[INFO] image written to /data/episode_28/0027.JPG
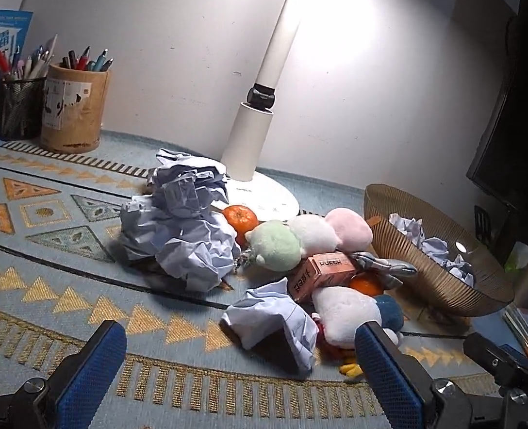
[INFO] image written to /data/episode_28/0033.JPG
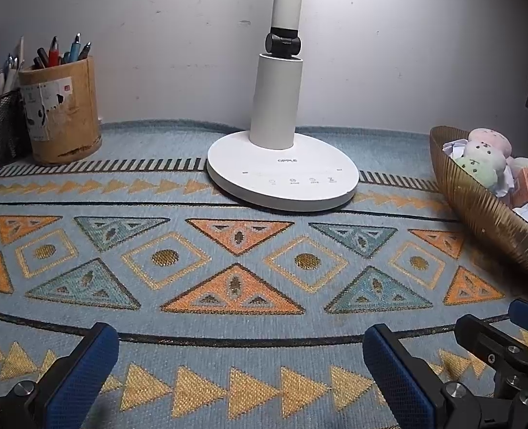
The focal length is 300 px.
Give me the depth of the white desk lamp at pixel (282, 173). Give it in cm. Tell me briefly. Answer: About 28.0 centimetres from the camera.
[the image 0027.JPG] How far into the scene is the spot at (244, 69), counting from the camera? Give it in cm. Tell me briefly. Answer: Looks like 41.0 centimetres.
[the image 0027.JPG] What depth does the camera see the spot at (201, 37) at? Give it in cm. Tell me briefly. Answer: Maybe 38.0 centimetres.
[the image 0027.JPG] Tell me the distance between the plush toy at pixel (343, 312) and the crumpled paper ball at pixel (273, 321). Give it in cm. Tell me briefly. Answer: ~6.2 centimetres
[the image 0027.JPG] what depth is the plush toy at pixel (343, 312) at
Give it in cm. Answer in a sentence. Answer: I'd say 21.2 centimetres.
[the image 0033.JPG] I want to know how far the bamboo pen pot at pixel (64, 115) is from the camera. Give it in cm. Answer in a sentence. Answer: It's 26.2 centimetres away.
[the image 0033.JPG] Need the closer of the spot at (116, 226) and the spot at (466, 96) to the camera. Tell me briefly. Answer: The spot at (116, 226), it seems.
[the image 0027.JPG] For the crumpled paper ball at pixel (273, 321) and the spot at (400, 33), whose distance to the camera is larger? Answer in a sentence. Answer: The spot at (400, 33) is deeper.
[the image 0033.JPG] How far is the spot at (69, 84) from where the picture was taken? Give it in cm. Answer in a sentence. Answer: It's 25.0 centimetres away.
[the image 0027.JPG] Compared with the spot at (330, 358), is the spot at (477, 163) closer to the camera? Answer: no
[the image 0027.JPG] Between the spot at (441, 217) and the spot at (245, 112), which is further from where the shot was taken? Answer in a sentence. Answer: That would be the spot at (441, 217).
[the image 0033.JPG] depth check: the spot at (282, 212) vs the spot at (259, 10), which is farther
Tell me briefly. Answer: The spot at (259, 10).
